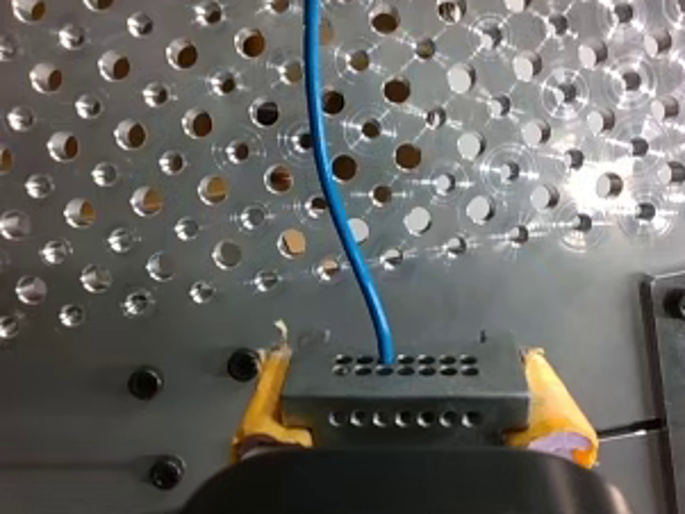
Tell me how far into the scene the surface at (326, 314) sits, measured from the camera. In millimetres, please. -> 215 millimetres
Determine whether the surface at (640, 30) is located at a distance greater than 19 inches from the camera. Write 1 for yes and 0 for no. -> 0
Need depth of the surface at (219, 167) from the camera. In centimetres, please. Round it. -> 21 centimetres
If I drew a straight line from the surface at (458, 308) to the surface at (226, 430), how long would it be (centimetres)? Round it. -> 8 centimetres
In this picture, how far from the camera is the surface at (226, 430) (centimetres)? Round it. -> 22 centimetres
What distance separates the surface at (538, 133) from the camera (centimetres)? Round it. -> 21 centimetres
